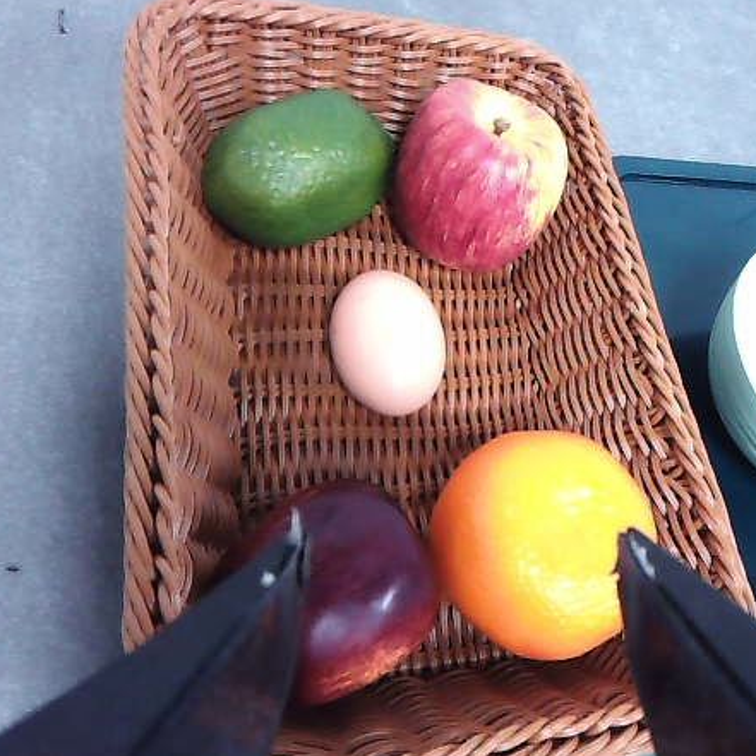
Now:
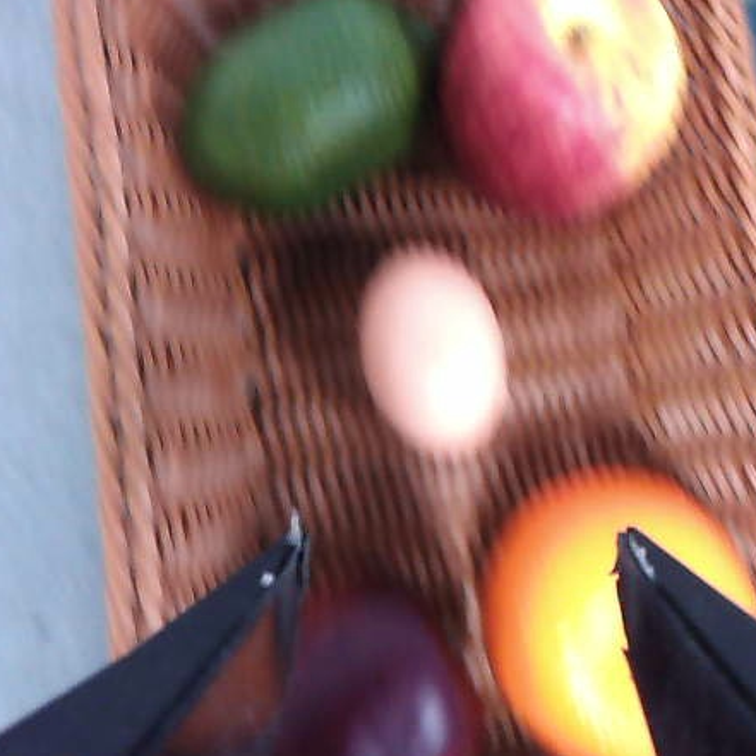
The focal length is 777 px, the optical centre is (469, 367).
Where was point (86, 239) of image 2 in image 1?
[140, 214]
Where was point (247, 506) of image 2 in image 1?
[231, 459]
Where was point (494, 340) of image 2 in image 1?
[439, 334]
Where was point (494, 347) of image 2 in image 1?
[439, 339]
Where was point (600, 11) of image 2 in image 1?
[515, 116]
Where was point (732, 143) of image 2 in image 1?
[602, 210]
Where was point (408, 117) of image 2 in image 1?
[376, 177]
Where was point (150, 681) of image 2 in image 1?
on the gripper
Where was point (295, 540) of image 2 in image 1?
on the gripper
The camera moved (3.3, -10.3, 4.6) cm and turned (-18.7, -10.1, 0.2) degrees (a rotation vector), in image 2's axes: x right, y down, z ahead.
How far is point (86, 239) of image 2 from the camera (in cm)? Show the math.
In image 1: (140, 214)
Lens distortion: small
Without the rotation = (140, 214) rotated by (18.7, 10.1, -0.2) degrees = (262, -59)
Disparity in y = -59 - 239 = -298 px
Pixels from centre = -59 - 367 = -426 px
Depth = (focal length * move down - pixels from centre * move ahead) / disparity = (777 * (-10.3) - (-426) * 4.6) / (-298) = (-8003.1 - (-1959.6)) / (-298) = -6043.5 / (-298) = 20.3 cm
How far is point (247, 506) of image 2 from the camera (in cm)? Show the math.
In image 1: (231, 459)
Lens distortion: small
Without the rotation = (231, 459) rotated by (18.7, 10.1, -0.2) degrees = (373, 204)
Disparity in y = 204 - 506 = -302 px
Pixels from centre = 204 - 367 = -163 px
Depth = (focal length * move down - pixels from centre * move ahead) / disparity = (777 * (-10.3) - (-163) * 4.6) / (-302) = (-8003.1 - (-749.8)) / (-302) = -7253.3 / (-302) = 24.0 cm
